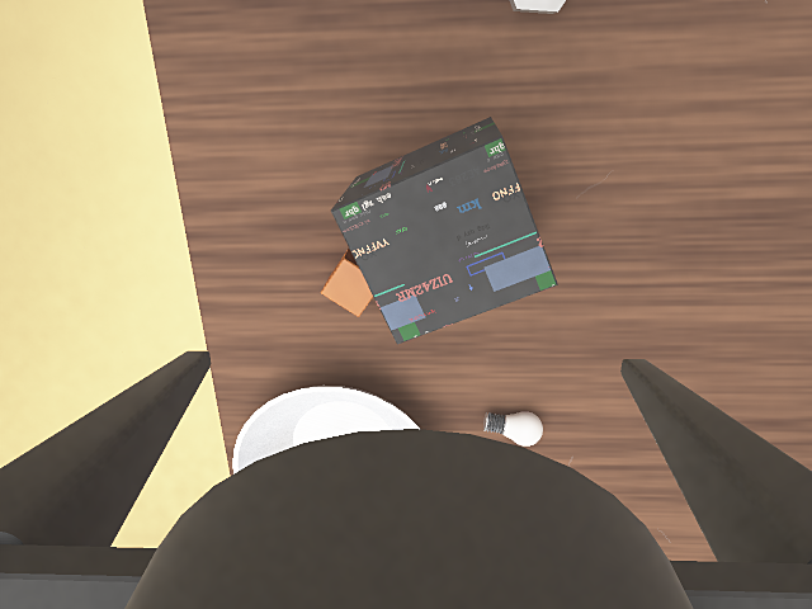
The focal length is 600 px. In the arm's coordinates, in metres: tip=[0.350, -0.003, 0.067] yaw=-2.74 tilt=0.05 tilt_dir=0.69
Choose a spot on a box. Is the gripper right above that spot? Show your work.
Box: at (444, 232)
Where the gripper would land: (428, 245)
Error right in the picture ≈ 0.007 m
Error up in the picture ≈ 0.006 m
Picture right, in the arm's axes = (cos(yaw), sin(yaw)) = (cos(-2.74), sin(-2.74)) = (-0.920, -0.391)
Picture up, in the arm's axes = (-sin(yaw), cos(yaw)) = (0.391, -0.920)
Move = error right · picture right + error up · picture up = 0.007 · (-0.920, -0.391) + 0.006 · (0.391, -0.920) = (-0.004, -0.008) m
New position = tip + move = (0.350, -0.003) + (-0.004, -0.008) = (0.346, -0.011) m
Distance to move = √((-0.004)² + (-0.008)²) = 0.009 m
Lined up (within 0.02 m)? 0.009 < 0.02, so yes
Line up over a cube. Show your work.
Cube: at (348, 286)
Where the gripper would land: (428, 245)
Error right in the picture ≈ -0.045 m
Error up in the picture ≈ -0.041 m
Picture right, in the arm's axes = (cos(yaw), sin(yaw)) = (cos(-2.74), sin(-2.74)) = (-0.920, -0.391)
Picture up, in the arm's axes = (-sin(yaw), cos(yaw)) = (0.391, -0.920)
Move = error right · picture right + error up · picture up = -0.045 · (-0.920, -0.391) + (-0.041) · (0.391, -0.920) = (0.025, 0.055) m
New position = tip + move = (0.350, -0.003) + (0.025, 0.055) = (0.375, 0.052) m
Distance to move = √(0.025² + 0.055²) = 0.060 m
Lined up already (within 0.02 m)? 0.060 ≥ 0.02, so no
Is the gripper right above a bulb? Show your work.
Bulb: at (515, 426)
Where the gripper would land: (428, 245)
Error right in the picture ≈ 0.053 m
Error up in the picture ≈ -0.130 m
Picture right, in the arm's axes = (cos(yaw), sin(yaw)) = (cos(-2.74), sin(-2.74)) = (-0.920, -0.391)
Picture up, in the arm's axes = (-sin(yaw), cos(yaw)) = (0.391, -0.920)
Move = error right · picture right + error up · picture up = 0.053 · (-0.920, -0.391) + (-0.130) · (0.391, -0.920) = (-0.100, 0.099) m
New position = tip + move = (0.350, -0.003) + (-0.100, 0.099) = (0.250, 0.096) m
Distance to move = √((-0.100)² + 0.099²) = 0.141 m
Lined up (within 0.02 m)? 0.141 ≥ 0.02, so no
